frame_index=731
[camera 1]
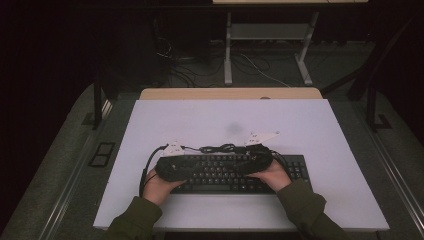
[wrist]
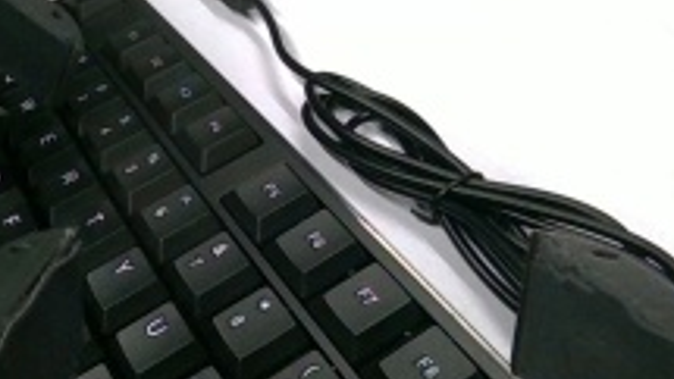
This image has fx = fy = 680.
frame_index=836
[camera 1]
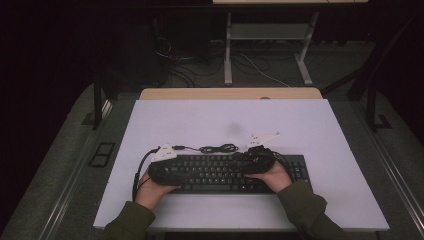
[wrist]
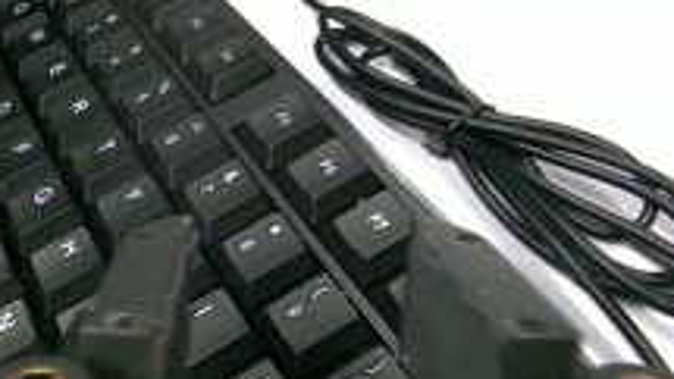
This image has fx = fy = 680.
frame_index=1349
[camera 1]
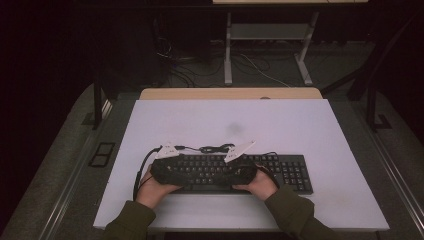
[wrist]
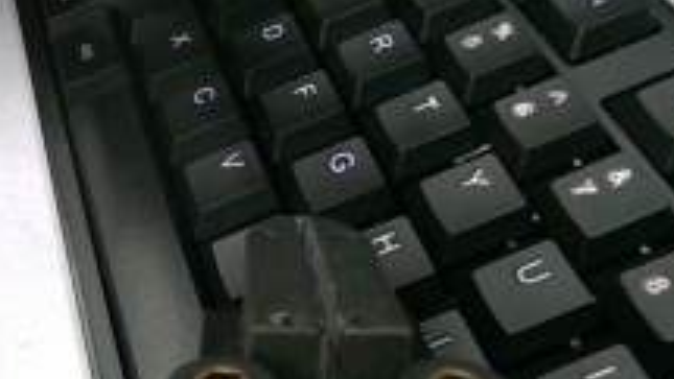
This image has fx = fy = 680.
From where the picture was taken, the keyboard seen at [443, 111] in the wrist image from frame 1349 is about 5.2 inches away.
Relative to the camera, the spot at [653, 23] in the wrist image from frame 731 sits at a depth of 9.2 inches.
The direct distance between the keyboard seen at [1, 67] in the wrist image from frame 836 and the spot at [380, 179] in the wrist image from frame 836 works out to 4.7 inches.
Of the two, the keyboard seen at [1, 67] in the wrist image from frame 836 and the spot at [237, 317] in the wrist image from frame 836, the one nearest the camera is the spot at [237, 317] in the wrist image from frame 836.
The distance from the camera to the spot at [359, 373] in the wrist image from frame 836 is 4.9 inches.
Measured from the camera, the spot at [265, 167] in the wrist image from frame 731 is 6.9 inches away.
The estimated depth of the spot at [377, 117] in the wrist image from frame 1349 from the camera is 5.3 inches.
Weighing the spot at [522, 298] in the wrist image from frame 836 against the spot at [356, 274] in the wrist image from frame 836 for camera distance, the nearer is the spot at [522, 298] in the wrist image from frame 836.
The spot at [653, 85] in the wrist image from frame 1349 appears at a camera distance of 5.1 inches.
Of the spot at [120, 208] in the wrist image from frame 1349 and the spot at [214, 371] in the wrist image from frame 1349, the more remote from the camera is the spot at [120, 208] in the wrist image from frame 1349.
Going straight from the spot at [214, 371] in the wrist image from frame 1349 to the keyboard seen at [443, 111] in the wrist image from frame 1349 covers 3.1 inches.
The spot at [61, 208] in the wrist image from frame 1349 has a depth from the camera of 5.4 inches.
